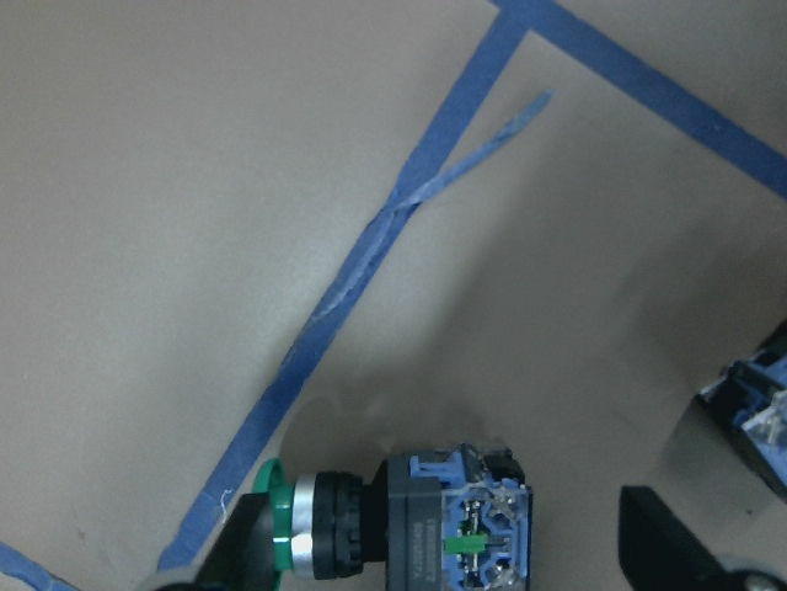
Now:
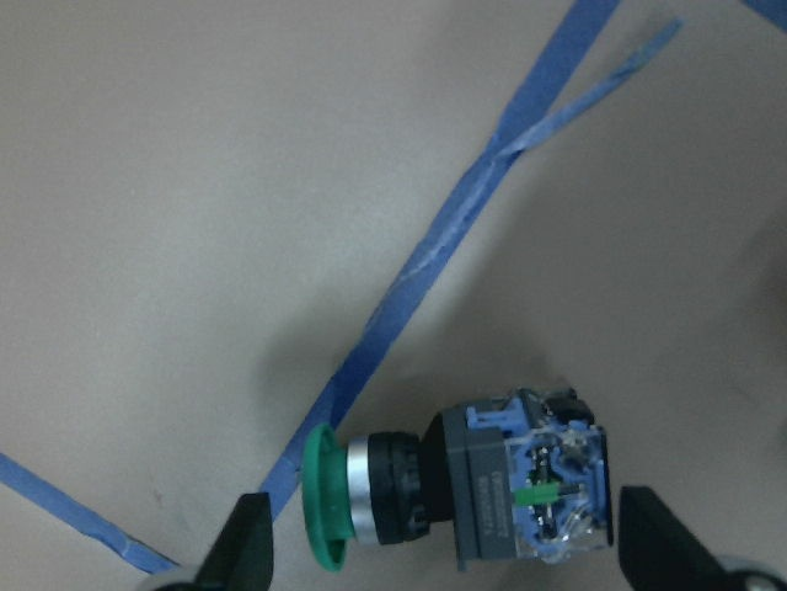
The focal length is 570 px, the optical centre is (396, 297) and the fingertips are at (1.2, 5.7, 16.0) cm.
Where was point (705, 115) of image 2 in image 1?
[576, 173]
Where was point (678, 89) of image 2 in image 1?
[551, 150]
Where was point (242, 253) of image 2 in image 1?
[164, 296]
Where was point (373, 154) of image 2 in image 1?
[286, 206]
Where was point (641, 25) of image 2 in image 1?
[517, 96]
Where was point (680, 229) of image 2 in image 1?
[561, 274]
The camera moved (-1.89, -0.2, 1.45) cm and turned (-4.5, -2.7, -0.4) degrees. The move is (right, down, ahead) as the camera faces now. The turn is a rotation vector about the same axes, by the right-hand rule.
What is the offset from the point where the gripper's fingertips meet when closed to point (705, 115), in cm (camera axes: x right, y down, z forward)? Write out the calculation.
Match in image 1: (576, 173)
Lens distortion: small
Corrected for the turn = (576, 173) rotated by (4.5, 2.7, 0.4) degrees = (611, 124)
Shift in x = 611 - 705 = -94 px
Pixels from centre = 611 - 396 = 215 px
Depth = (focal length · move right - pixels from centre · move ahead) / shift = (570 · (-1.89) - 215 · 1.45) / (-94) = (-1077.3 - 311.75) / (-94) = -1389.05 / (-94) = 14.8 cm
Right of the camera = (x - centre x) · depth / focal length = (705 - 396) · 14.8 / 570 = 8.0 cm
Down from the camera = (y - centre y) · depth / focal length = (115 - 297) · 14.8 / 570 = -4.7 cm
Offset = (right, down, depth) - fingertips = (8.0, -4.7, 14.8) - (1.2, 5.7, 16.0) = (6.8, -10.4, -1.2) cm
Would closing now pinch that exact spot? no
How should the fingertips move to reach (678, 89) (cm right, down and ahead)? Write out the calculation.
Match in image 1: (551, 150)
Lens distortion: small
Corrected for the turn = (551, 150) rotated by (4.5, 2.7, 0.4) degrees = (586, 100)
Shift in x = 586 - 678 = -92 px
Pixels from centre = 586 - 396 = 190 px
Depth = (focal length · move right - pixels from centre · move ahead) / shift = (570 · (-1.89) - 190 · 1.45) / (-92) = (-1077.3 - 275.5) / (-92) = -1352.8 / (-92) = 14.7 cm
Right of the camera = (x - centre x) · depth / focal length = (678 - 396) · 14.7 / 570 = 7.3 cm
Down from the camera = (y - centre y) · depth / focal length = (89 - 297) · 14.7 / 570 = -5.4 cm
Offset = (right, down, depth) - fingertips = (7.3, -5.4, 14.7) - (1.2, 5.7, 16.0) = (6.1, -11.1, -1.3) cm
Would closing now pinch that exact spot? no
